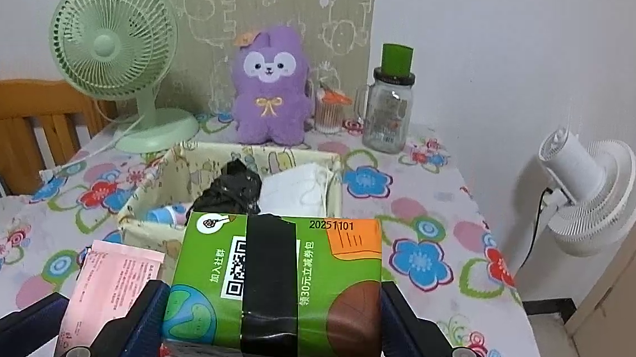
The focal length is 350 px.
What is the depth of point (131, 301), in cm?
13.1
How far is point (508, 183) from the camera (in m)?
0.73
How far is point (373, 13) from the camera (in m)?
0.57
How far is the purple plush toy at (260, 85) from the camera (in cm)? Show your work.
Real span ≈ 12.3 cm
Edges: (235, 87), (304, 84)
Span in pixels = √((304 − 235)² + (87 − 84)²) = 69 px
Distance from the camera = focal length × real span ÷ span in pixels = 350 × 12.3 ÷ 69 = 62.4 cm
